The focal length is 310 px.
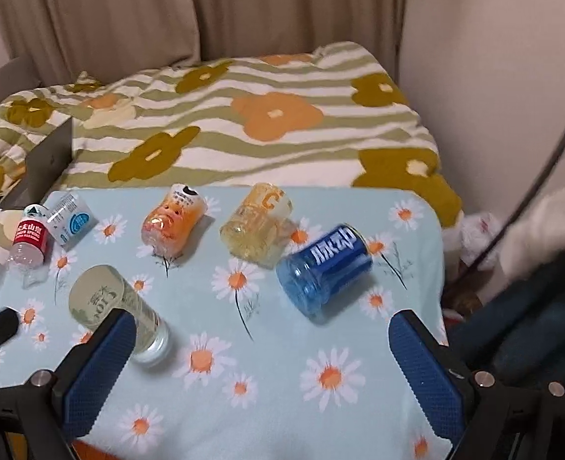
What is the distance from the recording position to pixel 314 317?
12.46 inches

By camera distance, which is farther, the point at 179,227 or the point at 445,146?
the point at 445,146

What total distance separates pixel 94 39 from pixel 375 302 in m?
1.83

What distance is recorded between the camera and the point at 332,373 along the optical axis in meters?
0.28

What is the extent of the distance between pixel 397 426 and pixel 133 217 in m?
0.44

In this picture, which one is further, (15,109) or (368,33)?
(368,33)

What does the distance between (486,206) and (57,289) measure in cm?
98.3

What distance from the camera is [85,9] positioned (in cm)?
103.8

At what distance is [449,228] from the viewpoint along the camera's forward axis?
0.51 metres

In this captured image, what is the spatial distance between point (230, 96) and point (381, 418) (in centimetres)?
97.4

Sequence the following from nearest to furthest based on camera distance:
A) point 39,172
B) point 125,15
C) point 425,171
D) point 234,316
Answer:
1. point 234,316
2. point 425,171
3. point 39,172
4. point 125,15

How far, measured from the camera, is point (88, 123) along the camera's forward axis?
0.97 metres

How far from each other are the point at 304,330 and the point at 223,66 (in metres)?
1.19

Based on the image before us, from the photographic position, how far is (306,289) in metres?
0.29

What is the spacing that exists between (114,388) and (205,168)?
1.898 ft

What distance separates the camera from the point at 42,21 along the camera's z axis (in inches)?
37.86

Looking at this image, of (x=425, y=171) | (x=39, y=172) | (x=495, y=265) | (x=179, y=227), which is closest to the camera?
(x=179, y=227)

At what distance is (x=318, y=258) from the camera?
293 millimetres

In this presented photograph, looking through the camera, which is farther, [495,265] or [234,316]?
[495,265]

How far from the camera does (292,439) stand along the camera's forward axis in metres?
0.23

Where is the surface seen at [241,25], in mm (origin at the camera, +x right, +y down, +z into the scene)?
(-182, -1004, 1243)

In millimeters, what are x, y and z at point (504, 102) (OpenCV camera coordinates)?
(568, -313, 563)

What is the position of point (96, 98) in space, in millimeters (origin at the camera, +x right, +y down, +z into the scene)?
(-853, -614, 1121)
